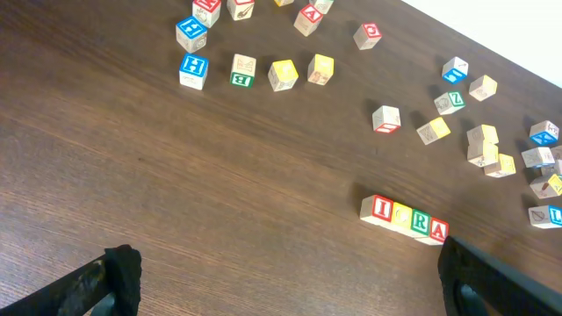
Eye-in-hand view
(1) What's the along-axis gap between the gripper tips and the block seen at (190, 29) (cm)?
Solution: 34.4 centimeters
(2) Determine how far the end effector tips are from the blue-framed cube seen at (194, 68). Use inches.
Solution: 12.8 inches
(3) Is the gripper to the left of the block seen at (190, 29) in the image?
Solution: no
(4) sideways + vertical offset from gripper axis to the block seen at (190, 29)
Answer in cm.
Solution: left 12.2 centimeters; up 6.0 centimeters
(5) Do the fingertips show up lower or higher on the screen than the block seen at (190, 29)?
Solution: lower
